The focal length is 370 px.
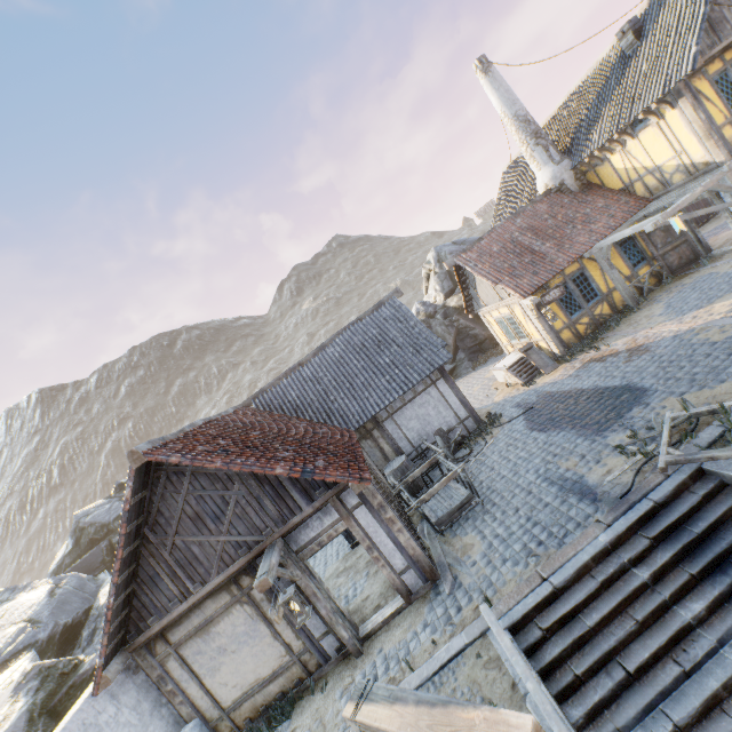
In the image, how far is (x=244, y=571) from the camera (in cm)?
761

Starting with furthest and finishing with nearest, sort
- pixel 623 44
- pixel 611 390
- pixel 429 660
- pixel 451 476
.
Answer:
pixel 623 44
pixel 611 390
pixel 451 476
pixel 429 660

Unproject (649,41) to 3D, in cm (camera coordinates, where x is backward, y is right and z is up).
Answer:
(-1250, 967, 1107)

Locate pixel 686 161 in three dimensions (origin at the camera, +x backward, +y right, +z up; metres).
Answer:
(-12.45, 10.92, 6.95)

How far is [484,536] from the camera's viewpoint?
8.28 metres

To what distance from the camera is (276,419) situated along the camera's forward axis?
12305 mm

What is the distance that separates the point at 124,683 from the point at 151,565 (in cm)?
239

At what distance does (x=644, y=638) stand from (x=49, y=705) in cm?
1314

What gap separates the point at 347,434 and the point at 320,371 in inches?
139

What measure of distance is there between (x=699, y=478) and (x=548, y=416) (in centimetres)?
486

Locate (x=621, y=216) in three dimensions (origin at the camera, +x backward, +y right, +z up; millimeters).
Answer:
(-14250, 9953, 5811)

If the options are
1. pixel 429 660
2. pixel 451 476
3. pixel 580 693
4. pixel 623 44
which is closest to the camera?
pixel 580 693

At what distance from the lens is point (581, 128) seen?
1552cm

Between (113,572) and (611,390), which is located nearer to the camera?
(113,572)

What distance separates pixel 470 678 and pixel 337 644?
327cm

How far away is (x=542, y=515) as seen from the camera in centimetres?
771

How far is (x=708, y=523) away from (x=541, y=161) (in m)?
15.6

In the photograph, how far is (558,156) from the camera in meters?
16.0

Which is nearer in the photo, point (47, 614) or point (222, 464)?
point (222, 464)

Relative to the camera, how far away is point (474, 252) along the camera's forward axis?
15.8 m

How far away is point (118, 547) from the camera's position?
653cm

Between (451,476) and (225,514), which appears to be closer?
(225,514)

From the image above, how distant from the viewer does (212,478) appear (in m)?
7.30
